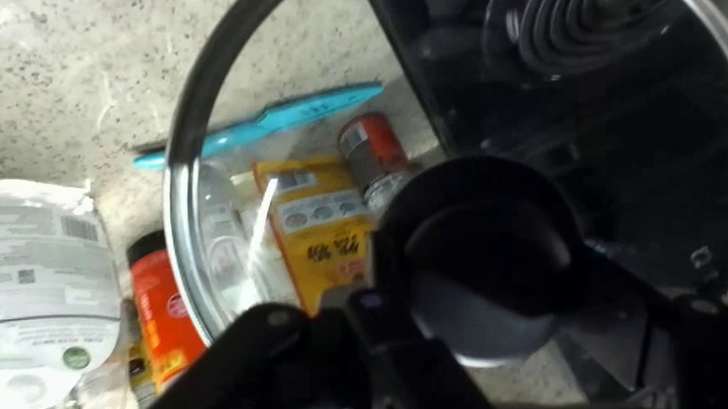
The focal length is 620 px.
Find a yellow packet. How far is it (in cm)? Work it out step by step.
Location: (320, 216)
Edges: (278, 242), (366, 208)
Apparent span = sqrt((366 - 278)^2 + (242 - 208)^2) = 94 px
Physical span ≈ 8.4 cm
Depth = focal length * physical span / apparent span = 620 * 8.4 / 94 = 55.4 cm
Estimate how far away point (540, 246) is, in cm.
14.9
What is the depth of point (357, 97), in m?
0.499
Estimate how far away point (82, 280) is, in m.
0.429
